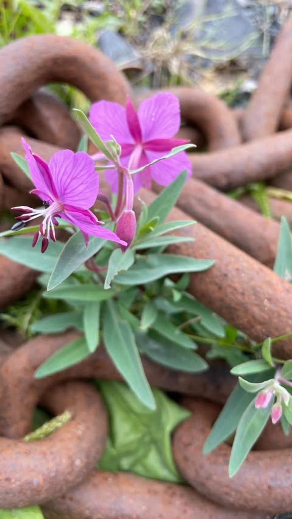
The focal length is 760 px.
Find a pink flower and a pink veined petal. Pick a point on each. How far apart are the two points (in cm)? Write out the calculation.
Pink flower: pixel (65, 194), depth ≈ 24.7 cm
Pink veined petal: pixel (89, 225), depth ≈ 24.5 cm
Difference in the image plane ≈ 1.3 cm
Depth difference = 24.7 - 24.5 = 0.2 cm
Straight-line distance = √(difference in the image plane² + depth difference²) = √(1.3² + 0.2²) = 1.3 cm
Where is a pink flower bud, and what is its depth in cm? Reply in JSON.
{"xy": [126, 227], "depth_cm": 25.9}
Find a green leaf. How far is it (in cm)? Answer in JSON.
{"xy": [126, 354], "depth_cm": 33.8}
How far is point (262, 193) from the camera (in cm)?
42.4
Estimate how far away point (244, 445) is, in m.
0.305
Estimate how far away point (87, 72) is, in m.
0.377
